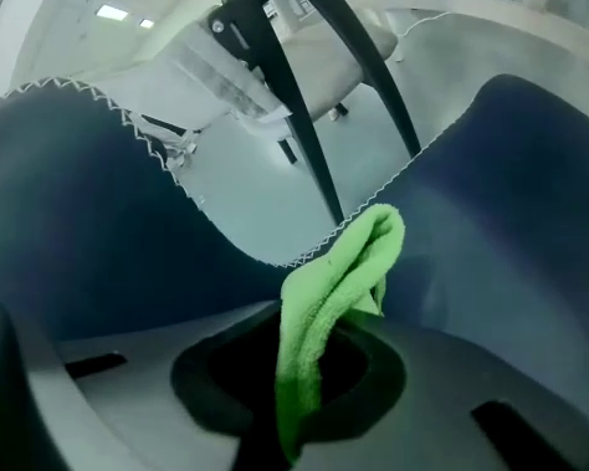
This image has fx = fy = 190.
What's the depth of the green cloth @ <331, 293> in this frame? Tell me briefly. The depth of the green cloth @ <331, 293> is 8.7 centimeters.
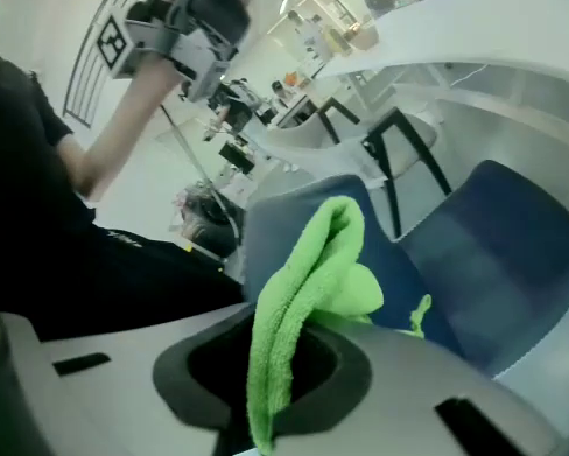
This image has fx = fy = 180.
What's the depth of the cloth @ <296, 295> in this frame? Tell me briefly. The depth of the cloth @ <296, 295> is 8.2 centimeters.
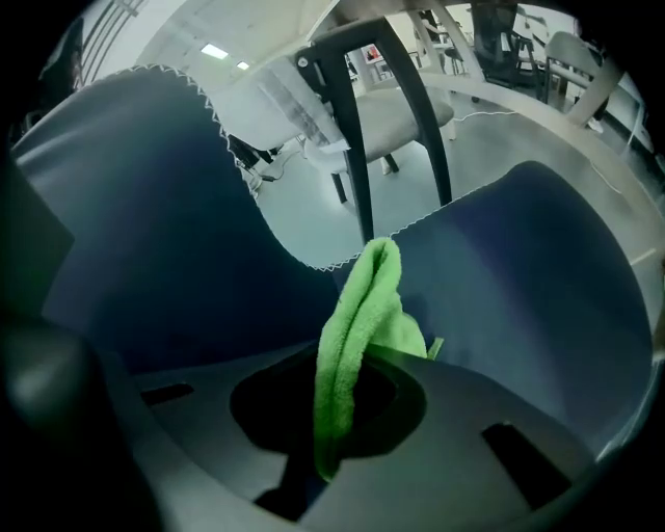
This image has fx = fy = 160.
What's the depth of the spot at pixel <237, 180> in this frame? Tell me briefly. The depth of the spot at pixel <237, 180> is 9.2 centimeters.
